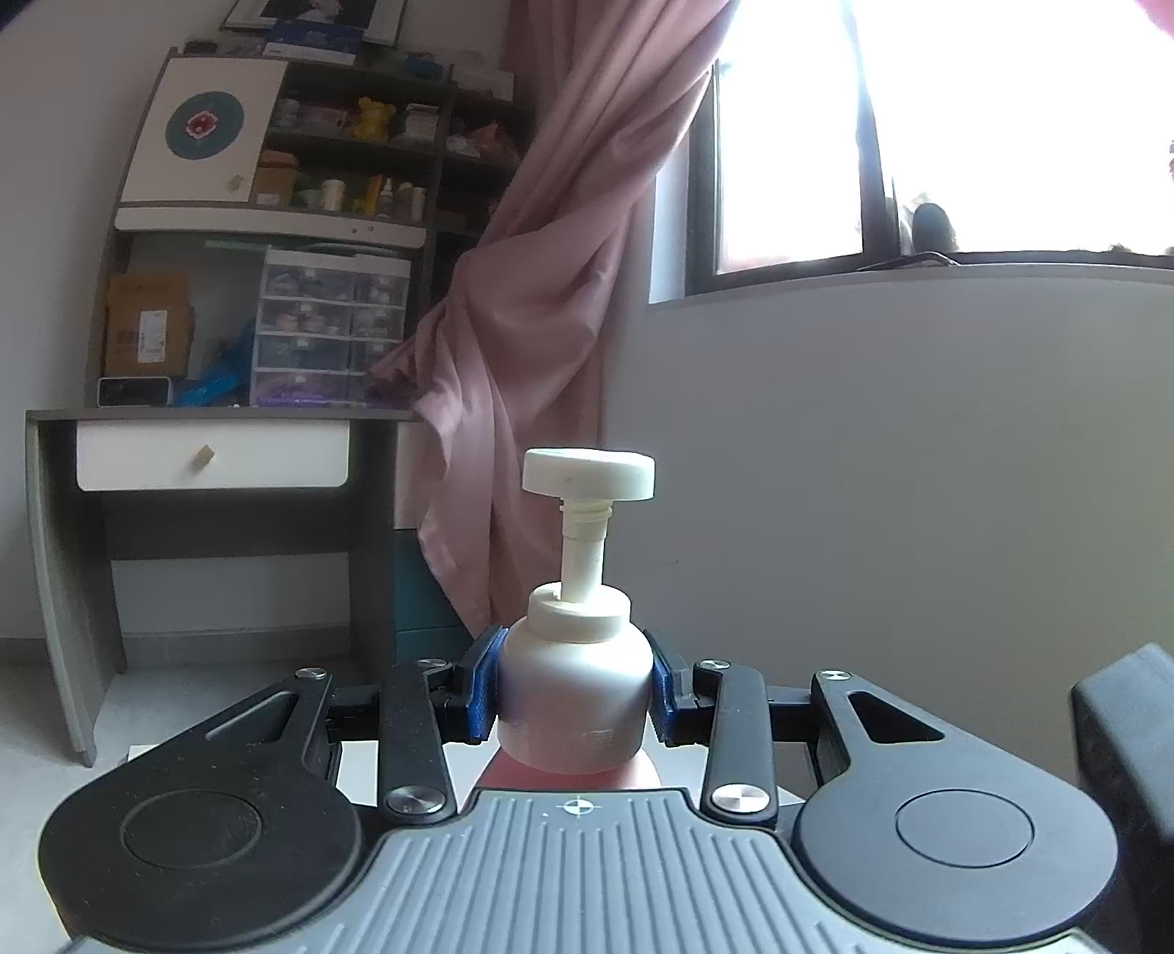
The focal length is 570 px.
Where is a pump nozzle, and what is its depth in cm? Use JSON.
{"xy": [588, 478], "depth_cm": 9.2}
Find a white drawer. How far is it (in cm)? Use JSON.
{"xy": [119, 455], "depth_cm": 101.7}
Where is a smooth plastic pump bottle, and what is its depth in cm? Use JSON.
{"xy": [577, 664], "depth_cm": 9.6}
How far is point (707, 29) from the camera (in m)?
0.949
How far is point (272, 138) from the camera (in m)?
1.282
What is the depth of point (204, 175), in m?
1.182
